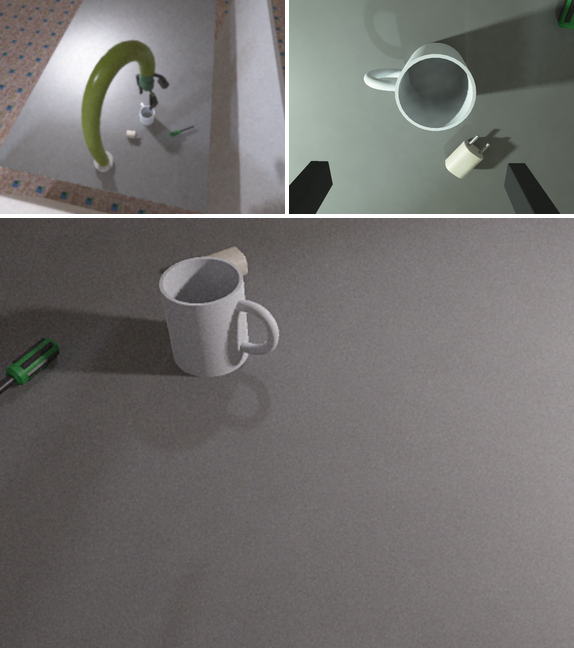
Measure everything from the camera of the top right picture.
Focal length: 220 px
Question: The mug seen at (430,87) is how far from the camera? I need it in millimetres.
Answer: 272 millimetres

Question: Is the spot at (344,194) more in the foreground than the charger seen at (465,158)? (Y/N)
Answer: N

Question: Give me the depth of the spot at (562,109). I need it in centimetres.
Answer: 28.3 centimetres

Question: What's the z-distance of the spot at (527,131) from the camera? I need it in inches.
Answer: 11.7 inches

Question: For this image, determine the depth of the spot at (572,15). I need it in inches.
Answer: 8.8 inches

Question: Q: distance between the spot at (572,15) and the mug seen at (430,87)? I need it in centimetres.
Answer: 16.5 centimetres

